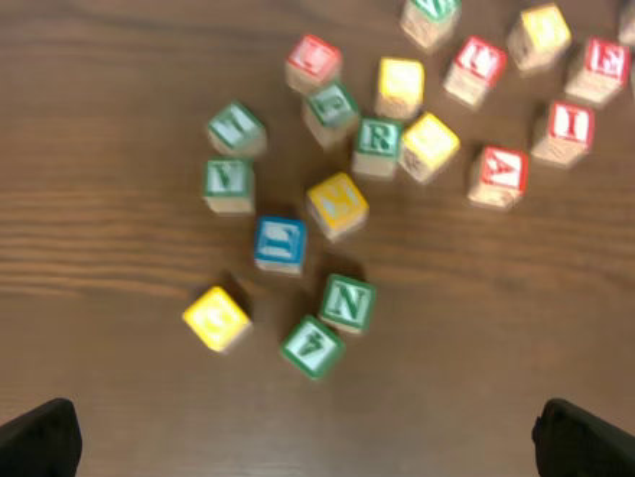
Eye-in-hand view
lateral gap to the red-rimmed cube at <478, 67>:
Right 12.8 centimetres.
Euclidean distance to the block at <215, 317> from fingertips:
21.1 centimetres.
the red-rimmed cube at <478, 67> depth from viewpoint:
34.0 centimetres.
gripper-frame vertical shift to the red-rimmed cube at <478, 67>:
Up 4.9 centimetres.
